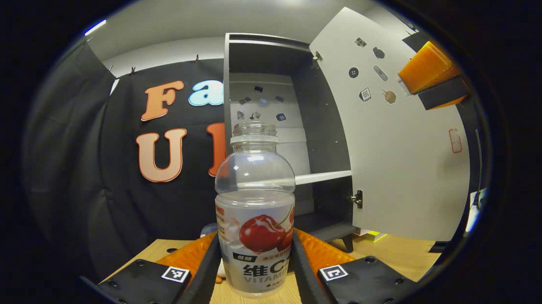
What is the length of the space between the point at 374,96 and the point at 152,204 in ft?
3.417

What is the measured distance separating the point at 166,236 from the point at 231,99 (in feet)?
2.890

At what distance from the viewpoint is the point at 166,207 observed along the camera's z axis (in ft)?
2.032

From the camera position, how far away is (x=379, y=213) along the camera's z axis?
0.299 m

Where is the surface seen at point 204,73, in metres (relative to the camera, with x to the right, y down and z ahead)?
(-0.425, -0.618, 0.865)

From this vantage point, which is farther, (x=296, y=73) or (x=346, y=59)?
(x=296, y=73)

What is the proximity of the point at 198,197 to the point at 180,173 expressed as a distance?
168 millimetres

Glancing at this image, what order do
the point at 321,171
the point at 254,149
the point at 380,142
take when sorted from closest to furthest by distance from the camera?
the point at 254,149, the point at 380,142, the point at 321,171

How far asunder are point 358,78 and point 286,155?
45.4 centimetres

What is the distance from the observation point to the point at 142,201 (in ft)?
1.921

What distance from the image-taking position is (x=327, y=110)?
0.538 meters

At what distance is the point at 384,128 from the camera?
0.301 metres

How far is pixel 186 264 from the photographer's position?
0.213 ft

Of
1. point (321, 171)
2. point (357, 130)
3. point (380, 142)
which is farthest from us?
point (321, 171)

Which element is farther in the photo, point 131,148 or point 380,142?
point 131,148

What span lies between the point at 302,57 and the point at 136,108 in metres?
0.985

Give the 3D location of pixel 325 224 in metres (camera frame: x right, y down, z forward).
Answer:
(0.189, 0.265, 0.443)

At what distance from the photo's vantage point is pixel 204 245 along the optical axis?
9.6cm

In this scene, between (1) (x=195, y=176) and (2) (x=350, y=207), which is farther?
(1) (x=195, y=176)

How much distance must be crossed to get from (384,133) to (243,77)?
694 millimetres

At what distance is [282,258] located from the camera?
98 millimetres

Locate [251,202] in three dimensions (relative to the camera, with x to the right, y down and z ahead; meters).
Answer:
(-0.012, 0.037, 0.094)

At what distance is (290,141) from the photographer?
2.256ft
